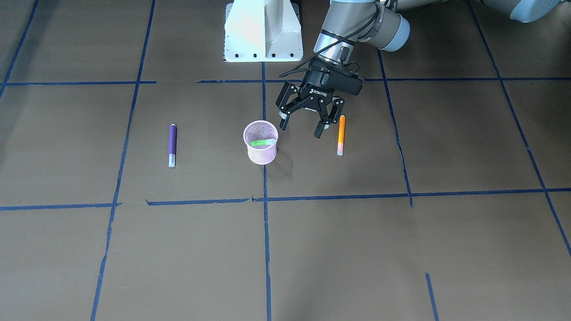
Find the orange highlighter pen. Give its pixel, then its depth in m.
(342, 121), 0.938 m
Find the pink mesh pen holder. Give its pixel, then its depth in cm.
(260, 136), 89.6 cm
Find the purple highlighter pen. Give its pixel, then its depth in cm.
(173, 128), 90.2 cm
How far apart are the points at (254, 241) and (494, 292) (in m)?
0.61
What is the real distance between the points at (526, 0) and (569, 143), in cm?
52.8
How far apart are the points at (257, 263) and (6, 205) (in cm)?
66.8
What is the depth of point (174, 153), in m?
0.87
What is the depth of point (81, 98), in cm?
93.7
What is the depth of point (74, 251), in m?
0.76
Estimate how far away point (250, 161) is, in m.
0.88
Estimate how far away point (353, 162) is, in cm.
88.9
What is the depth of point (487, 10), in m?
1.19
